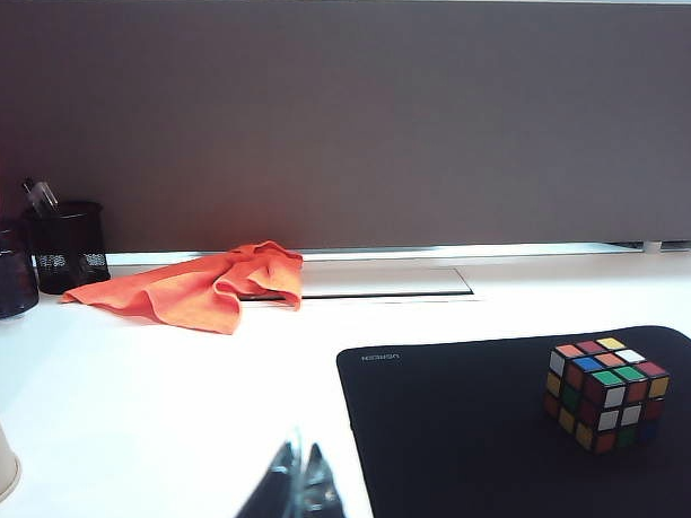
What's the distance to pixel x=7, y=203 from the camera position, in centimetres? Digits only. 68.6
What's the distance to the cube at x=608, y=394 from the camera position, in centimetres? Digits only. 34.6
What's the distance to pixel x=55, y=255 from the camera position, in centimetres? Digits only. 62.7
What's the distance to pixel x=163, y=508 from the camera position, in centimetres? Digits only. 32.7
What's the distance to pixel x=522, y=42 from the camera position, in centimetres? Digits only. 64.7
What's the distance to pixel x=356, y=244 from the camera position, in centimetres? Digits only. 74.0
